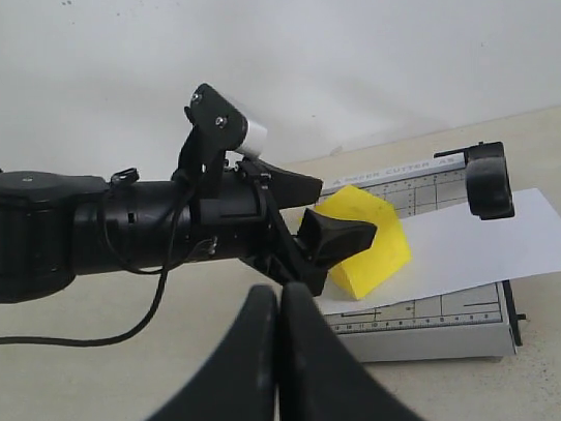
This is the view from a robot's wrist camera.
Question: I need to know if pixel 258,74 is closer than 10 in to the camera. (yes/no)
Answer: No

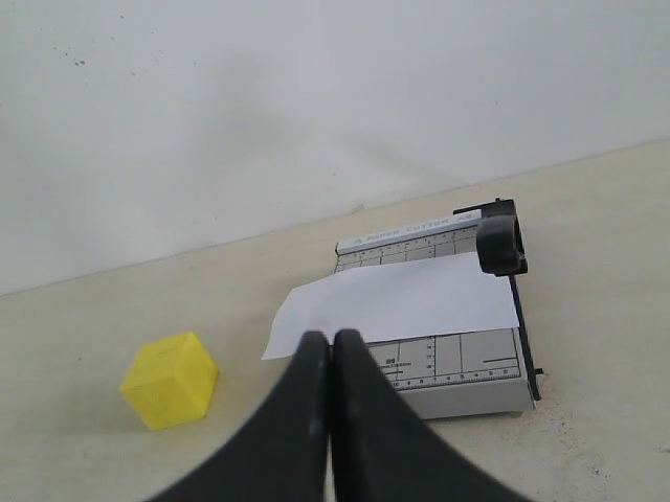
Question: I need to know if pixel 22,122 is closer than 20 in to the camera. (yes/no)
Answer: No

